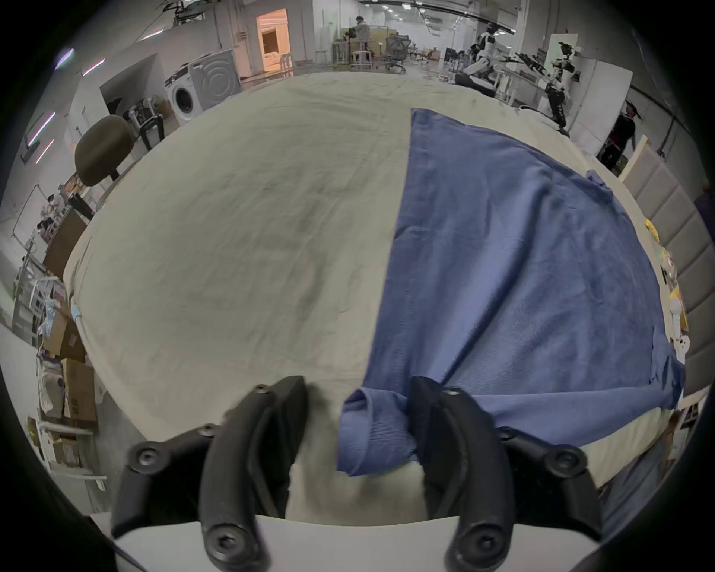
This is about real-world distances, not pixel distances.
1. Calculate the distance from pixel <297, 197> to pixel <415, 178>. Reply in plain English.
Straight-line distance, pixel <297, 197> to pixel <415, 178>: 115 mm.
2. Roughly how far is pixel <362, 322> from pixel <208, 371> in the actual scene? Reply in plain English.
A string stretched from pixel <362, 322> to pixel <208, 371> would measure 109 mm.
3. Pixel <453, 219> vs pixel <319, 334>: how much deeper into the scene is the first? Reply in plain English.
The front-to-back separation from pixel <319, 334> back to pixel <453, 219> is 40 mm.
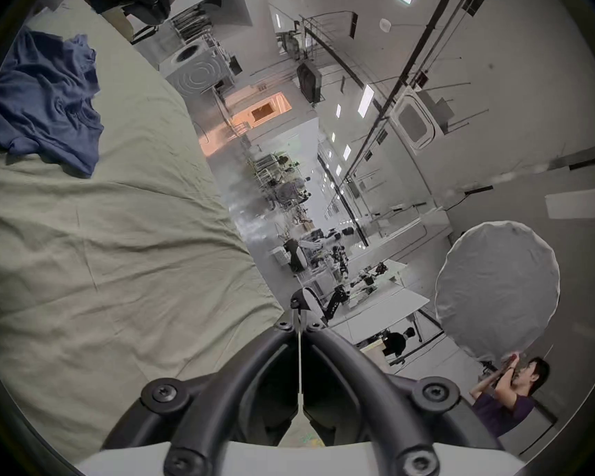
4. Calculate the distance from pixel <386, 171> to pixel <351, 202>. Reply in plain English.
Straight-line distance, pixel <386, 171> to pixel <351, 202>: 2036 mm.
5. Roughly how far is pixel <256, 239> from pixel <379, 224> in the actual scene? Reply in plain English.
A string stretched from pixel <256, 239> to pixel <379, 224> would measure 5973 mm.
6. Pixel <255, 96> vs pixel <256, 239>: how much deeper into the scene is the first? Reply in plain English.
The front-to-back separation from pixel <256, 239> back to pixel <255, 96> is 3375 mm.
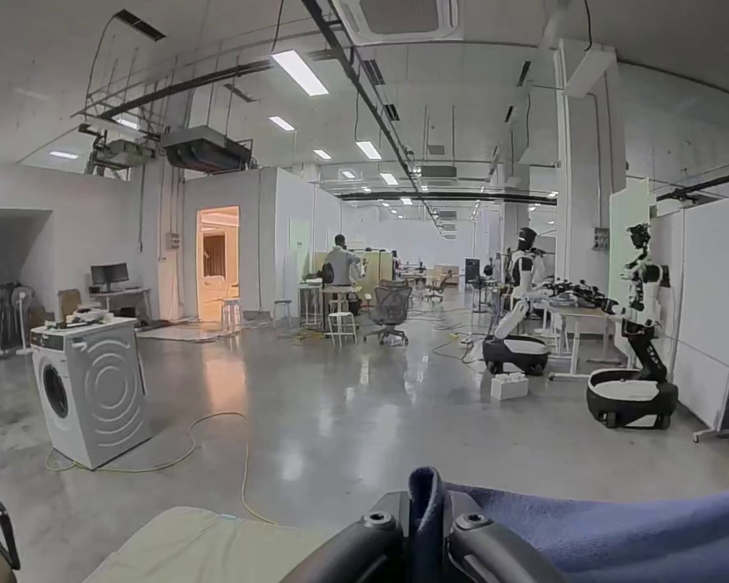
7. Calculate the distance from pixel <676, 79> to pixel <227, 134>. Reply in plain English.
Straight-line distance, pixel <676, 79> to pixel <227, 134>: 8581 mm.
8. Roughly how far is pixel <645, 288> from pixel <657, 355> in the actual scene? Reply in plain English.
A string stretched from pixel <645, 288> to pixel <657, 355> would measure 579 mm.
